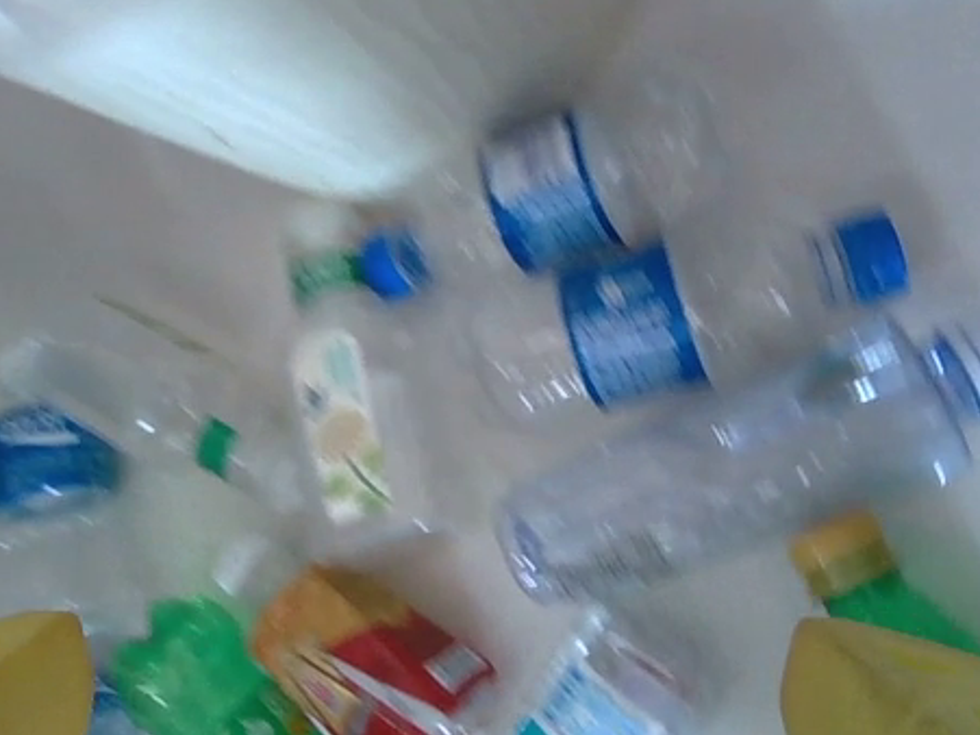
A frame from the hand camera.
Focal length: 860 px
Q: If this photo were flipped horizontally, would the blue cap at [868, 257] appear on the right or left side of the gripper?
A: left
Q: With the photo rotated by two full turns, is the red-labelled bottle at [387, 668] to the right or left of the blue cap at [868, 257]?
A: left
